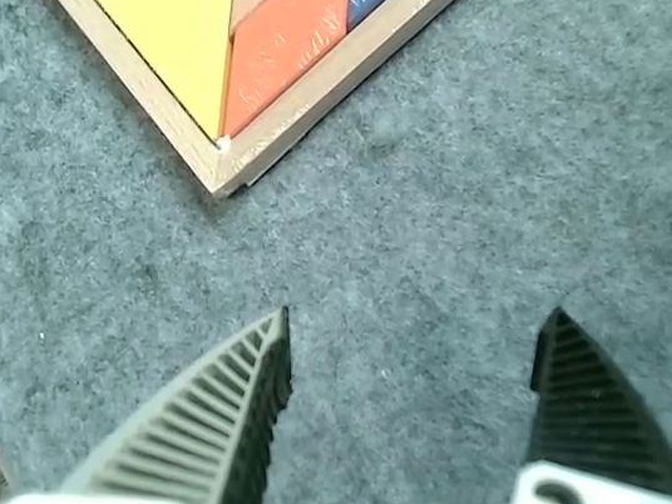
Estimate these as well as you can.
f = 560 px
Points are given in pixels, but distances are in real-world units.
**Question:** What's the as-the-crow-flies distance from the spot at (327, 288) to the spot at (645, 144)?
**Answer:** Just about 3.9 in.

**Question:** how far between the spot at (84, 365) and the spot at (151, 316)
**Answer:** They're about 1.1 in apart.

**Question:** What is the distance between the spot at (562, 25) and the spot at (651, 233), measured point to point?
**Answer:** I get 2.6 in.

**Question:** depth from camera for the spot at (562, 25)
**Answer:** It's 6.4 in away.

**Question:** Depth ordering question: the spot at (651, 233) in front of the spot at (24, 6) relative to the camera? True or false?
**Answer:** true

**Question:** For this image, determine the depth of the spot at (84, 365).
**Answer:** Around 7.2 in.

